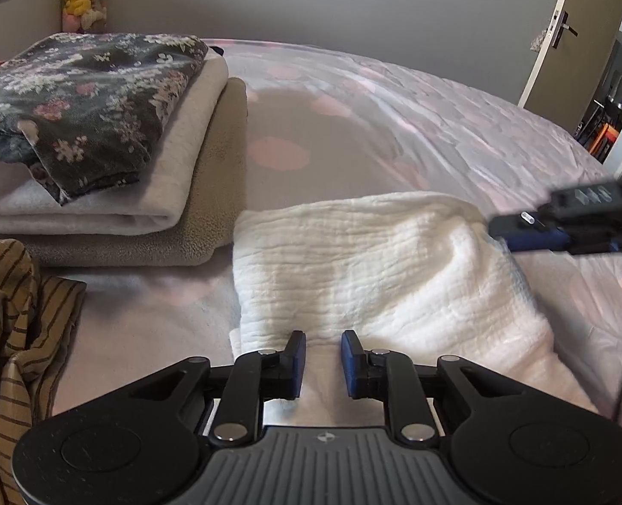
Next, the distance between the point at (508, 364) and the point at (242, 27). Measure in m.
around 1.792 m
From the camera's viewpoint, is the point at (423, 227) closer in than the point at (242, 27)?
yes
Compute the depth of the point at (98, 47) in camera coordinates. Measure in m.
around 0.215 m
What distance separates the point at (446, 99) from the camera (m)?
around 0.696 m
